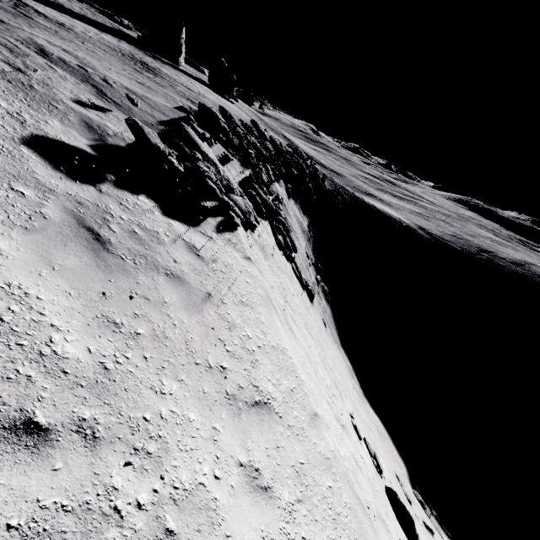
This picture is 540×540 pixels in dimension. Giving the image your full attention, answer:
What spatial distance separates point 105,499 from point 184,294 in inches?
115

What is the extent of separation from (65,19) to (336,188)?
35967mm

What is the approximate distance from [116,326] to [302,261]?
57.0ft

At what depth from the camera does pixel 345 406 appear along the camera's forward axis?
37.2 ft

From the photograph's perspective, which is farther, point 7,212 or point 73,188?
point 73,188

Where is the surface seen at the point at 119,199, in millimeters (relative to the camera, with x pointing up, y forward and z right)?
(1337, 5125, -2859)

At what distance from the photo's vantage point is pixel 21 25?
1301cm

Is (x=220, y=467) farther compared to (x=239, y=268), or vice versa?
(x=239, y=268)

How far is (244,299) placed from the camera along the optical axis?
596 centimetres

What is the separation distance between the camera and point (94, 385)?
2666 millimetres

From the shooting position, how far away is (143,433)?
2.70m

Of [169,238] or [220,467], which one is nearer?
[220,467]

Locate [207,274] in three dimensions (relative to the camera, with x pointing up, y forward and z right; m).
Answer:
(-0.10, 5.59, -1.28)

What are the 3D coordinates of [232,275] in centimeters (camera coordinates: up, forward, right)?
(-13, 629, -88)

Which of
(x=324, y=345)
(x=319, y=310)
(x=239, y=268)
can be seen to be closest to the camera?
(x=239, y=268)

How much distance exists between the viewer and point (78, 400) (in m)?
2.45

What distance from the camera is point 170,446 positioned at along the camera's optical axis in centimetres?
281

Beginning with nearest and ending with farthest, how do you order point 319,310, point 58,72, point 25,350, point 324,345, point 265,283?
point 25,350 < point 265,283 < point 58,72 < point 324,345 < point 319,310

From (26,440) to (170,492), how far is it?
4.24ft

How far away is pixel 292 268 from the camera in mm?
16188

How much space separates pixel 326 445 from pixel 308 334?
6256mm

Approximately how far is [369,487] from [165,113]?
595 inches

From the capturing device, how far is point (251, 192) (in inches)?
520
